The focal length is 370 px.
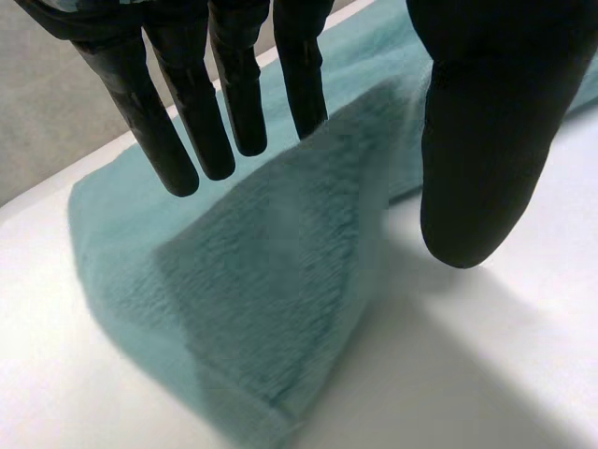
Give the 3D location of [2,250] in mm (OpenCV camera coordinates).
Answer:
(-302, 23, 369)

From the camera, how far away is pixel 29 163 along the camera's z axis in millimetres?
568

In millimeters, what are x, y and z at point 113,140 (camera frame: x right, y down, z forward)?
(-305, -142, 596)

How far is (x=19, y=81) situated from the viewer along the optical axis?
525 millimetres

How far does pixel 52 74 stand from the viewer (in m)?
0.54

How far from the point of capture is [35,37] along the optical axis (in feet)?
1.69

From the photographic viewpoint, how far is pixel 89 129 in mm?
584

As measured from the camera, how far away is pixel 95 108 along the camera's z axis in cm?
57.6

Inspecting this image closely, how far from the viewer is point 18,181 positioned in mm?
572

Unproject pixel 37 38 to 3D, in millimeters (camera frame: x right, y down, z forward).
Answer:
(-371, -267, 515)

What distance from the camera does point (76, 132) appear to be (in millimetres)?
577

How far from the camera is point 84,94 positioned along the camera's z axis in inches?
22.16

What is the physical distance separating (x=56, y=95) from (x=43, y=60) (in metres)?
0.05
